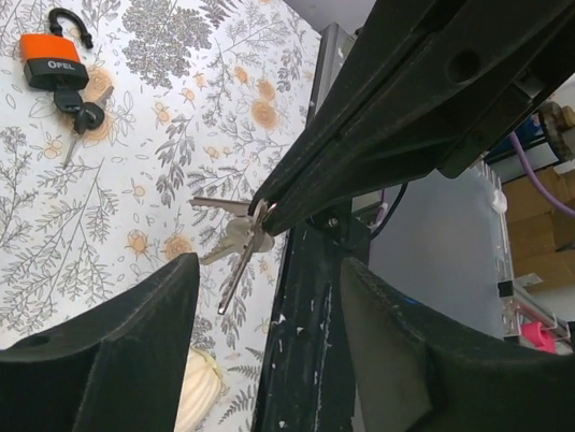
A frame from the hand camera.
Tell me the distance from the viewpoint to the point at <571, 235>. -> 75.0 inches
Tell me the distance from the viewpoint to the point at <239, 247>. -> 6.5 inches
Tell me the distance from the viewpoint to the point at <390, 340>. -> 3.5 inches
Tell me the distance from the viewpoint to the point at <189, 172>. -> 16.3 inches
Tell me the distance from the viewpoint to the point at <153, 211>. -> 14.7 inches
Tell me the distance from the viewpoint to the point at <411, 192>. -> 27.6 inches
